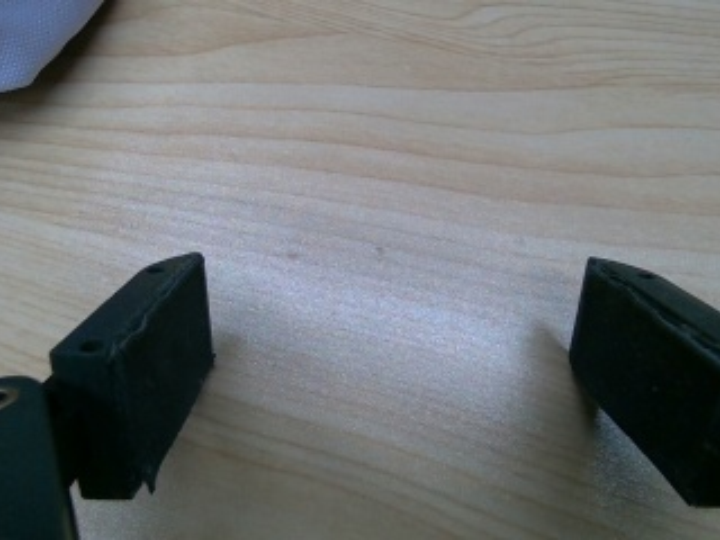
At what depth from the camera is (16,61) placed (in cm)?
11.8

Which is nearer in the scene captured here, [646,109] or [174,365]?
[174,365]

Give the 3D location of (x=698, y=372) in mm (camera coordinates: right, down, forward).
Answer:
(42, 13, 61)

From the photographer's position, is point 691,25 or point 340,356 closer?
point 340,356

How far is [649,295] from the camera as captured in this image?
0.072 meters

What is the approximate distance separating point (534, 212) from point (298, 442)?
0.076 m

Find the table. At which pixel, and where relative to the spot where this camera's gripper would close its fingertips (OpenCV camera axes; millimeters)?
(460, 145), offset (20, -41, 16)

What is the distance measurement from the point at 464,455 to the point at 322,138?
3.33 inches

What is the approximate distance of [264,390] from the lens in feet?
0.322

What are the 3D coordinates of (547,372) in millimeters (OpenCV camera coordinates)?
(39, 21, 101)

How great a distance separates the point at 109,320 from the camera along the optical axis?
6.2 cm

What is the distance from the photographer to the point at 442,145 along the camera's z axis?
0.129 metres

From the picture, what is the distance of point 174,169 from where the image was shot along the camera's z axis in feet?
0.405

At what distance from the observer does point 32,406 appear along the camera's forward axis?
5.2 centimetres

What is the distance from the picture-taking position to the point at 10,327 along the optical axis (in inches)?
4.05

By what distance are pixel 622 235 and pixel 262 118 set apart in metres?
0.096

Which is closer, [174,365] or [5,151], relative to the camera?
[174,365]

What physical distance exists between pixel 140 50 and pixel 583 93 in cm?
13.0
